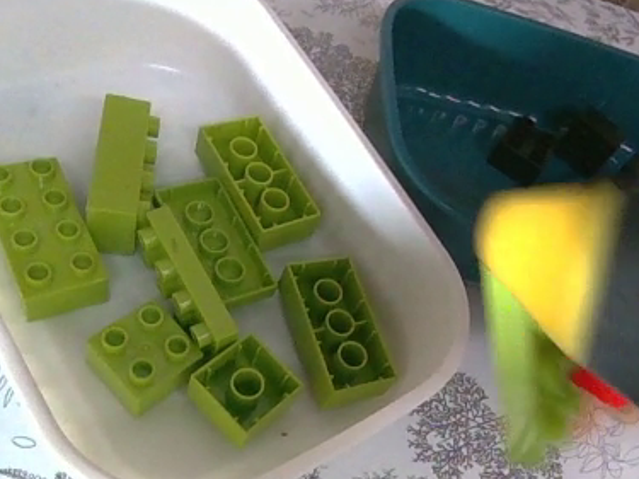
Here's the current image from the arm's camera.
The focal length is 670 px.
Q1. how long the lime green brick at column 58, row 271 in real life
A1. approx. 6.6 cm

